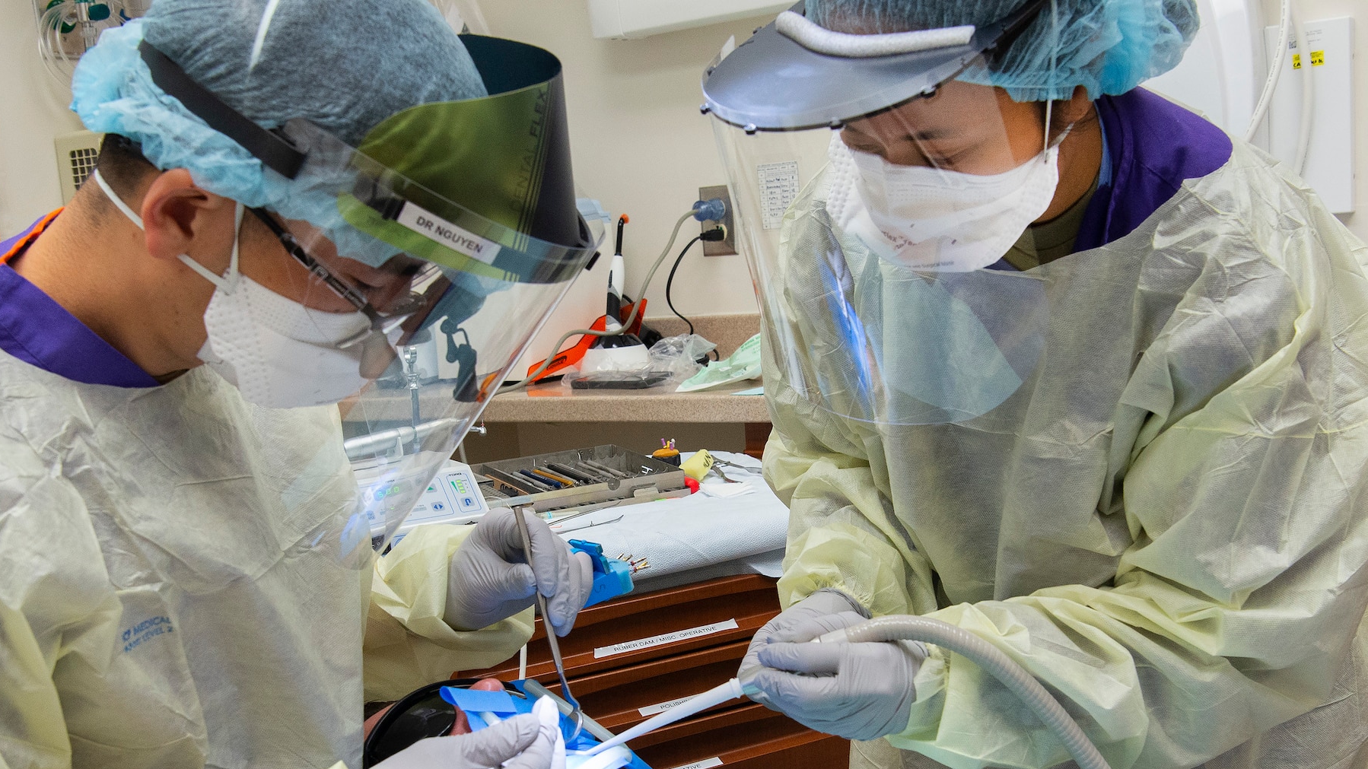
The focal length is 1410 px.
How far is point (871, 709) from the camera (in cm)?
98.2
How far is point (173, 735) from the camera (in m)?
0.870
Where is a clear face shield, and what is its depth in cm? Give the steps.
Position in the image: (399, 268)
Endpoints: (307, 478), (513, 45)
Apparent size = √((513 − 307)² + (478 − 45)²) = 480 px
Physical size ≈ 28.2 cm
Depth = focal length × physical size ÷ apparent size = 1410 × 28.2 ÷ 480 = 82.8 cm
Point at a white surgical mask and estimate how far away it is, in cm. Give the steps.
Position in the image: (274, 337)
Endpoints: (94, 179), (356, 392)
Apparent size = √((356 − 94)² + (392 − 179)²) = 338 px
Physical size ≈ 20.2 cm
Depth = focal length × physical size ÷ apparent size = 1410 × 20.2 ÷ 338 = 84.3 cm
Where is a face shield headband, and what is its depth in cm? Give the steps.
Position in the image: (431, 173)
Endpoints: (157, 86), (572, 195)
Apparent size = √((572 − 157)² + (195 − 86)²) = 429 px
Physical size ≈ 23.9 cm
Depth = focal length × physical size ÷ apparent size = 1410 × 23.9 ÷ 429 = 78.6 cm
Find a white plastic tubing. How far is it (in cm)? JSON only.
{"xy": [1079, 755], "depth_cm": 92.5}
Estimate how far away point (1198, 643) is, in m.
0.936
